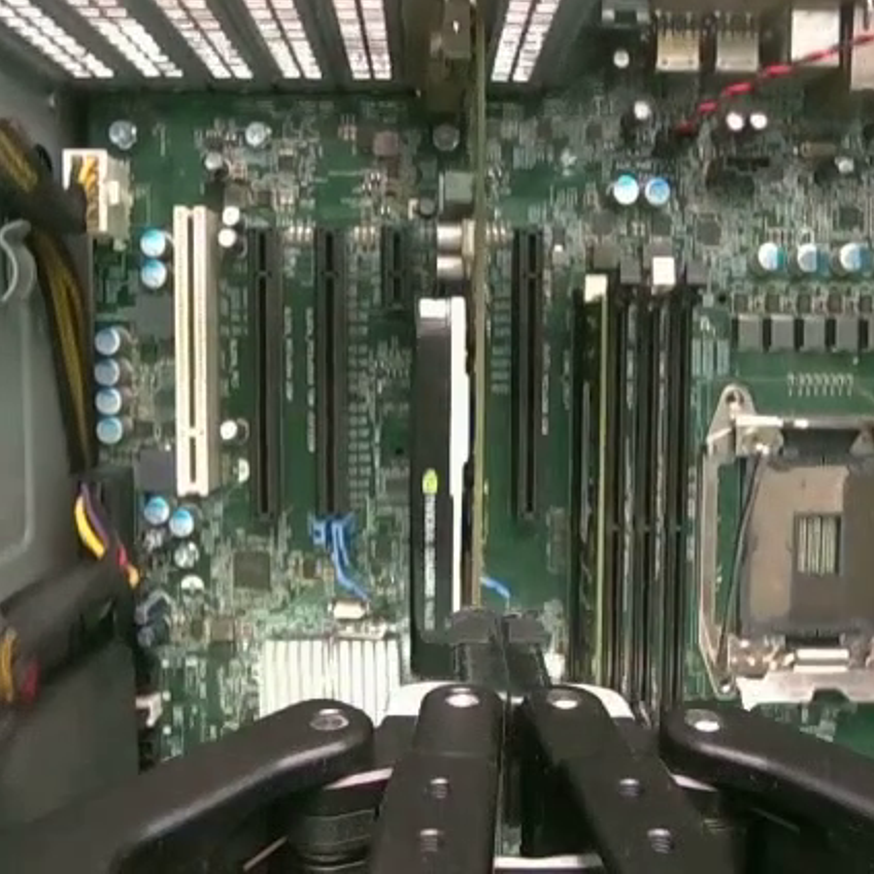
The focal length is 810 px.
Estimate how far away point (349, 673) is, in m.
0.257
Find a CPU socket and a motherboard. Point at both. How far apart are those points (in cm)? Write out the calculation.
CPU socket: pixel (813, 586), depth ≈ 26.1 cm
Motherboard: pixel (745, 301), depth ≈ 25.8 cm
Difference in the image plane ≈ 9.5 cm
Depth difference = 26.1 − 25.8 = 0.3 cm
Straight-line distance = √(difference in the image plane² + depth difference²) = √(9.5² + 0.3²) = 9.5 cm
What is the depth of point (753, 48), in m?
0.238
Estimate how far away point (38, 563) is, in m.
0.231
